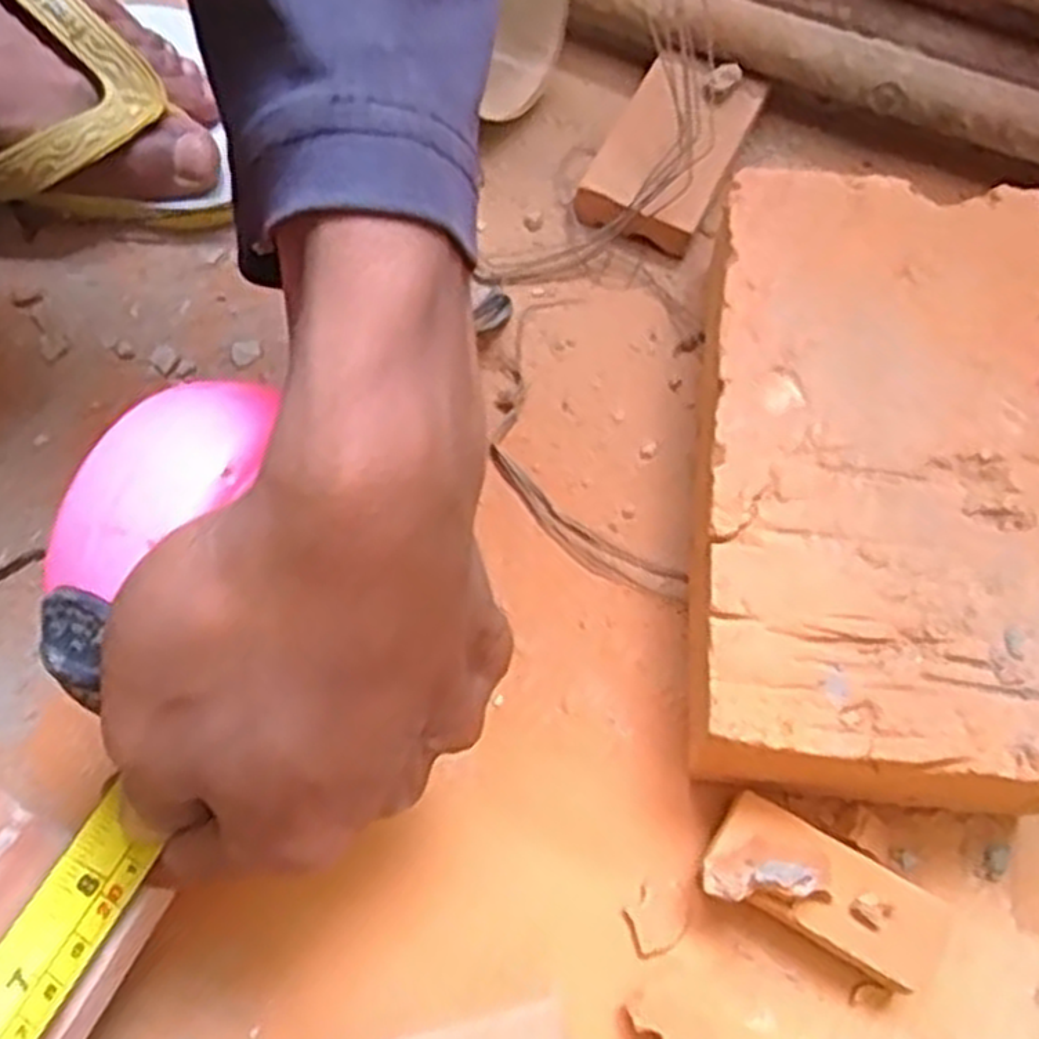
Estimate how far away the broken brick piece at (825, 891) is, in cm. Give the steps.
Edges: (715, 836), (942, 953)
Real span: about 7.0 cm
Span in pixels = sqrt((942 - 715)^2 + (953 - 836)^2) = 255 px
Focal length: about 1040 px
Distance from the camera = focal length * real span / span in pixels = 1040 * 7.0 / 255 = 28.5 cm
